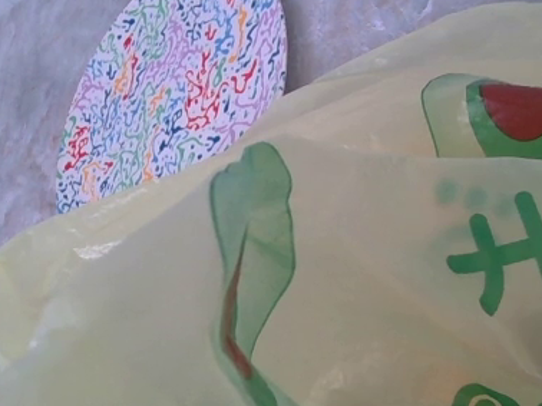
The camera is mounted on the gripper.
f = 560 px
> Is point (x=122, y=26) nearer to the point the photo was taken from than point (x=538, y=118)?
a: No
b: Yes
a
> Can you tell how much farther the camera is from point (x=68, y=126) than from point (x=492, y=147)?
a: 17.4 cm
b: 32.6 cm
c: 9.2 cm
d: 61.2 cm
b
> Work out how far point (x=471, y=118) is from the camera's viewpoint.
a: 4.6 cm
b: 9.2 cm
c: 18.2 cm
c
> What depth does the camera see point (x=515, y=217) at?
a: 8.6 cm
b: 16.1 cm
b
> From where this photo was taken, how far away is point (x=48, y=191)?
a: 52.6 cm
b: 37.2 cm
a
